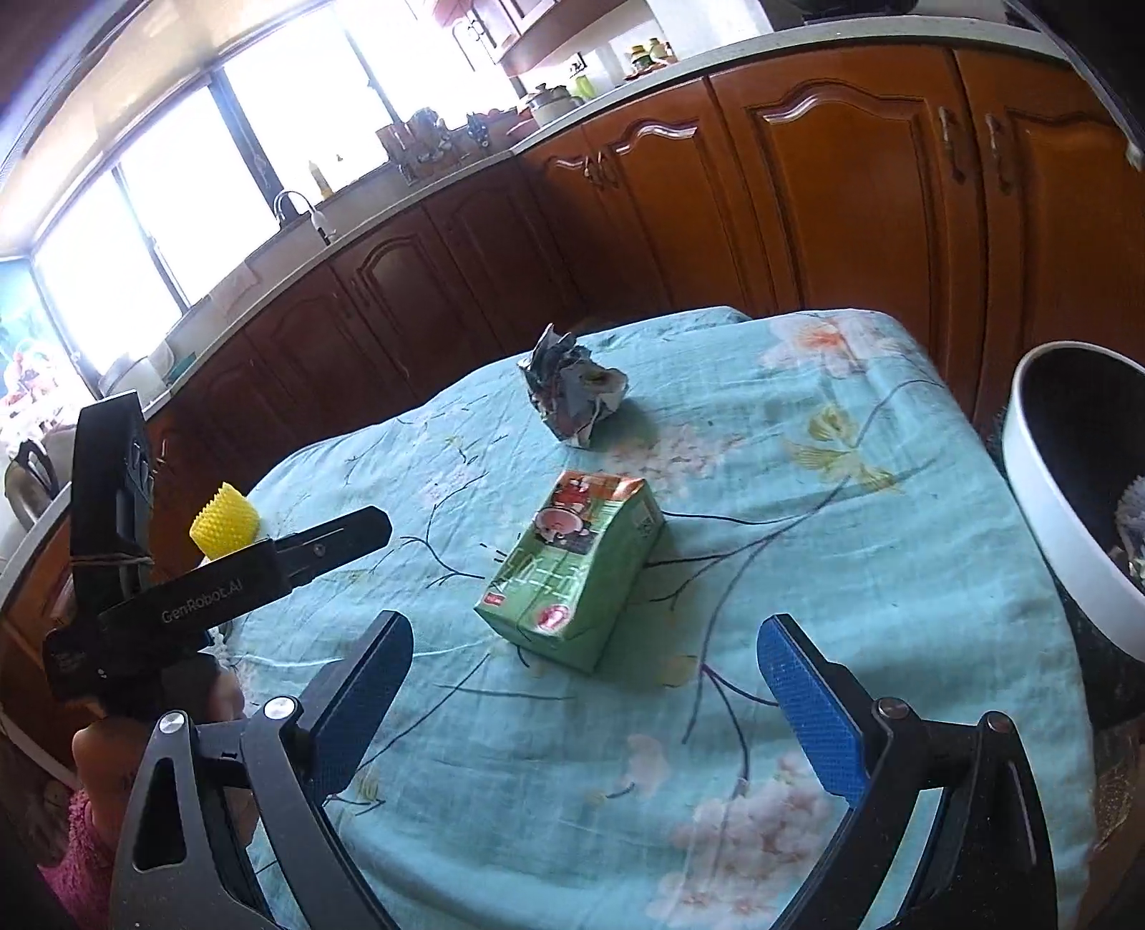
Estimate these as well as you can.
Using the yellow cup as the baseline, is the crumpled wrapper closer to the camera or farther from it?
closer
To reach the yellow cup, does the green carton at (572, 564) need to go left or right, judging by the image?
left
in the picture, is the crumpled wrapper down or up relative to the green carton at (572, 564)?
up
The crumpled wrapper stays put; to reach it, must the green carton at (572, 564) move farther from the camera or closer to it?
farther
To get the yellow cup over to the crumpled wrapper, would it have to go right or left in the image?
right
I'm curious, is the crumpled wrapper narrower than 98 mm? Yes or no?
yes
Which vertical direction in the image is the yellow cup from the crumpled wrapper? Answer up or down.
down
